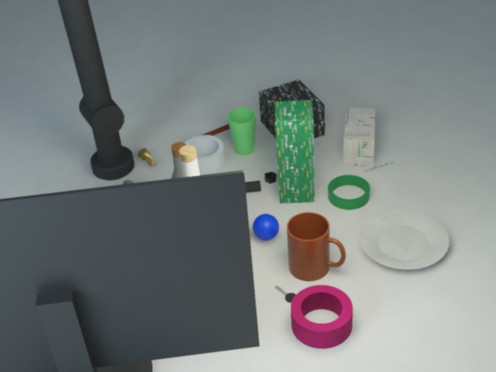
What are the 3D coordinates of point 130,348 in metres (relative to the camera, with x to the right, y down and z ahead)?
(-0.194, 0.268, 1.323)

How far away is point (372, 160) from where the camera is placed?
72.47 inches

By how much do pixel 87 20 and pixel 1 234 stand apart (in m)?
0.649

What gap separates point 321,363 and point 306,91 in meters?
0.756

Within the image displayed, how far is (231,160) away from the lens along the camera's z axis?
1908 mm

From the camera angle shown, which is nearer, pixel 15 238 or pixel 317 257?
pixel 15 238

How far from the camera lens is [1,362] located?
1311 mm

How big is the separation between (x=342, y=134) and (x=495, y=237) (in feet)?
1.568

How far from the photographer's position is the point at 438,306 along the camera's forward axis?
4.965 feet

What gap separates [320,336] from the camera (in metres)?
1.433

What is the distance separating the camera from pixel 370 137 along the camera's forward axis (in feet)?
5.961

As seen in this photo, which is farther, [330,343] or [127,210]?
[330,343]

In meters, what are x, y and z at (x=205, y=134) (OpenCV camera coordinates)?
(-0.104, -0.127, 1.977)

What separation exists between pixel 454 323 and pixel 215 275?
50.7 centimetres

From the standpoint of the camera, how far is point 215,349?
4.421ft

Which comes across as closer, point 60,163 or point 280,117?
point 280,117

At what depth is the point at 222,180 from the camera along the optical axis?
112.3cm
